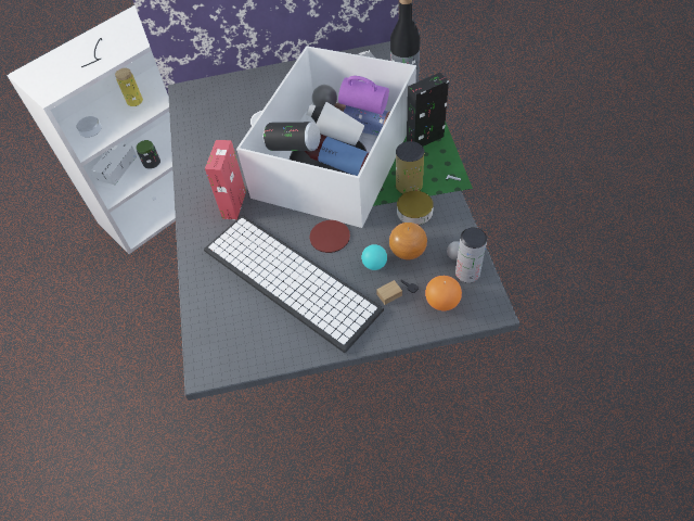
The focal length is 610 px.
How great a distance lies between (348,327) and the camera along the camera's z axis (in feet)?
4.205

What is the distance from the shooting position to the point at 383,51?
1844 millimetres

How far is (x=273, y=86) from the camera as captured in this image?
178.4cm

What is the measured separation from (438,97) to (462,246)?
1.429ft

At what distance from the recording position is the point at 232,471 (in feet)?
6.712

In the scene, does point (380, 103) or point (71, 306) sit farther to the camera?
point (71, 306)

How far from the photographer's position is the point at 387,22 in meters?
1.817

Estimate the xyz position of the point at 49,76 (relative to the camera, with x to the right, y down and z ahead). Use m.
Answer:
(-1.023, -0.632, 2.067)

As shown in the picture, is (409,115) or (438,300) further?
(409,115)

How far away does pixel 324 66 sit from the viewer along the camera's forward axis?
163.0cm

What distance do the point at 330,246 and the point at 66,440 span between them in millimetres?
1375

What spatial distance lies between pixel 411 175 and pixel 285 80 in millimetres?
405

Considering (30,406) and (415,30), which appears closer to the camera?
(415,30)

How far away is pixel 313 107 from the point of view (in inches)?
60.31

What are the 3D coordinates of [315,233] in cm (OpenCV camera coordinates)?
(-7.6, -6.3, 144.6)

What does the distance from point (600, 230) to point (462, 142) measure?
0.739m

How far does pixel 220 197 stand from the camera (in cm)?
142.8
